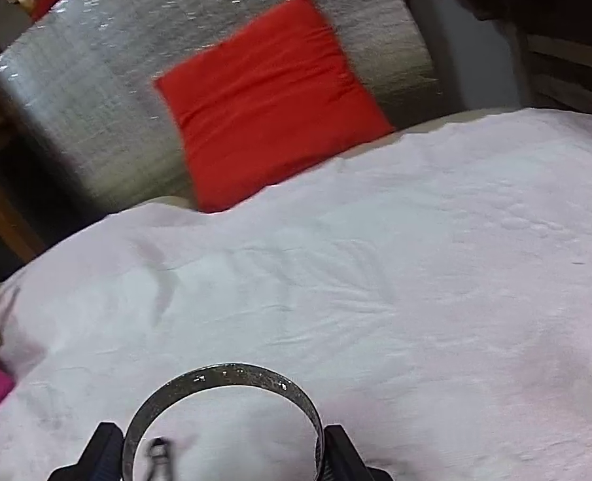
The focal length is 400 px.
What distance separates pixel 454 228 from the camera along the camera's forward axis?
352 mm

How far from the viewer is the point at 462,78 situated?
0.909 m

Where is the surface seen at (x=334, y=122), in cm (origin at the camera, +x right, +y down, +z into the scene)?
(7.8, -22.4, 73.7)

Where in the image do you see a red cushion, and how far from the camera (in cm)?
(268,87), 77.4 cm

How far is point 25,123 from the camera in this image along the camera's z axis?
904 millimetres

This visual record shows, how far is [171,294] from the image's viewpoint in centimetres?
49.3

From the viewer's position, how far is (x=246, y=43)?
801mm

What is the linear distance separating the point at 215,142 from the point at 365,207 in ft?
1.453

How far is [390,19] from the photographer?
813 mm

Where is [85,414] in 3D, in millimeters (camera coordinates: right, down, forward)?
(-221, 180, 354)

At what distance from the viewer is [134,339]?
0.440m

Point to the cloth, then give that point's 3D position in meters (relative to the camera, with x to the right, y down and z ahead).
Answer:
[471,322], at (0.123, 0.050, 0.257)

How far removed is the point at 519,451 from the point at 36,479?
0.431 m

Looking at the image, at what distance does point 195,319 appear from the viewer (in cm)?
41.5

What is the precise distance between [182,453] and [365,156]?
471 millimetres

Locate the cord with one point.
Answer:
(158,470)

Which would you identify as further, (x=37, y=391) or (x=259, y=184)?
(x=259, y=184)

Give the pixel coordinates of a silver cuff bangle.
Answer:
[222,381]

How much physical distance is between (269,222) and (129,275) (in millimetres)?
221

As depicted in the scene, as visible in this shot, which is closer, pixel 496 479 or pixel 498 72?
pixel 496 479
